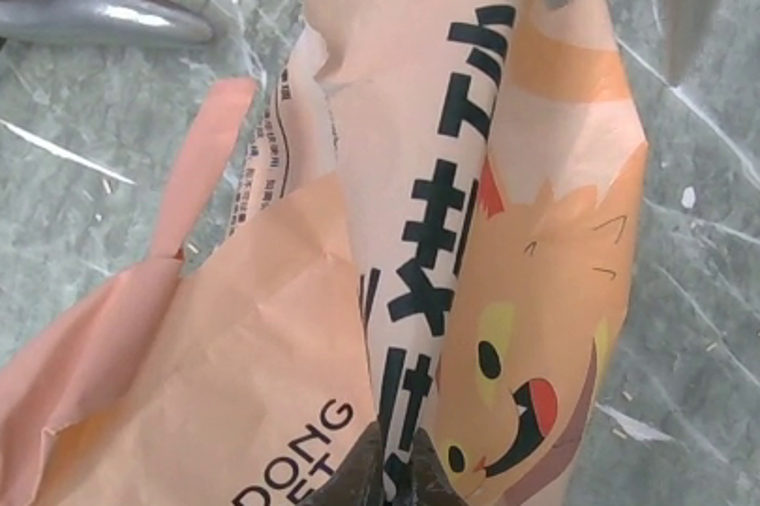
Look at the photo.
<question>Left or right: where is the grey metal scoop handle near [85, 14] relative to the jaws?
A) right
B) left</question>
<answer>B</answer>
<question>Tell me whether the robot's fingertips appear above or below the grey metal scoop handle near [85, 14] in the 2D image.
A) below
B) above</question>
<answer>A</answer>
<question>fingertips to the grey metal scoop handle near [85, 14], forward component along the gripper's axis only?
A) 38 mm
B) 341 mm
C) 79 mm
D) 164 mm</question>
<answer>D</answer>
